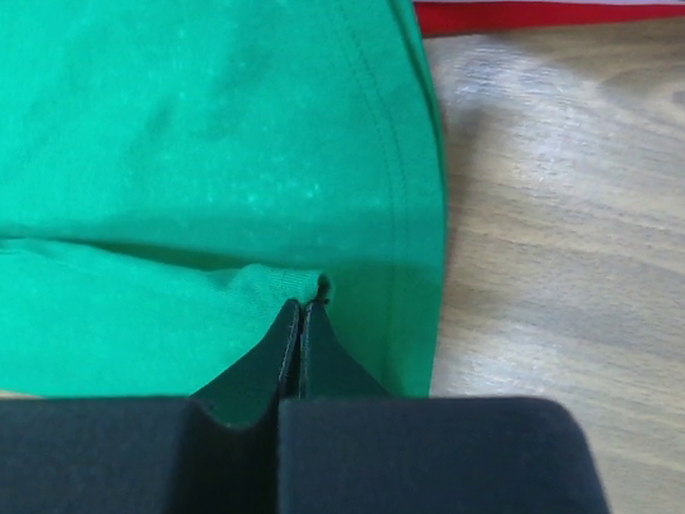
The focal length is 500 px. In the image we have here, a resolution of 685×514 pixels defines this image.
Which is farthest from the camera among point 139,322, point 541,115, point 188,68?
point 139,322

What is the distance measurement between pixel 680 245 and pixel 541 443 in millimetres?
177

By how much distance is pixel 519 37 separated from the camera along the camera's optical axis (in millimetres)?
174

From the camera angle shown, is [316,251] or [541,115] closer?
[541,115]

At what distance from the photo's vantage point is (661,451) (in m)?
0.190

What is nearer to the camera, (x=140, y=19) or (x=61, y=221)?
(x=140, y=19)

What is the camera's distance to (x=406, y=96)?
17.8 cm

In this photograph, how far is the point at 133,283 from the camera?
221mm

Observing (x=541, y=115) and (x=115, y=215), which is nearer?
(x=541, y=115)

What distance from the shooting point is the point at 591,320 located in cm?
18.7

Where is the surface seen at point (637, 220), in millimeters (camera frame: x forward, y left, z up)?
(176, -104, 13)

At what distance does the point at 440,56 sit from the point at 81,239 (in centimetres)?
18.2

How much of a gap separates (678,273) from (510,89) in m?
0.087

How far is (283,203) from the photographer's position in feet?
0.662

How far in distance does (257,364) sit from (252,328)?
113 millimetres

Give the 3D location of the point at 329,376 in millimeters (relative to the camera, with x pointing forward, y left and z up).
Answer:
(89, 2, -21)

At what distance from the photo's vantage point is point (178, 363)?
0.730ft

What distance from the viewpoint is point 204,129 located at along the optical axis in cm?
20.3

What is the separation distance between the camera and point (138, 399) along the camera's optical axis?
0.113ft

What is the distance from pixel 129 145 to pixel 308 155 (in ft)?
0.274

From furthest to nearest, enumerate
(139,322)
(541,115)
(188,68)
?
(139,322)
(188,68)
(541,115)

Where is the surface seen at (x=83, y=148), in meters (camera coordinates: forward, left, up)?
(0.220, 0.119, 0.050)

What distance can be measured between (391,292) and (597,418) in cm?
9.2
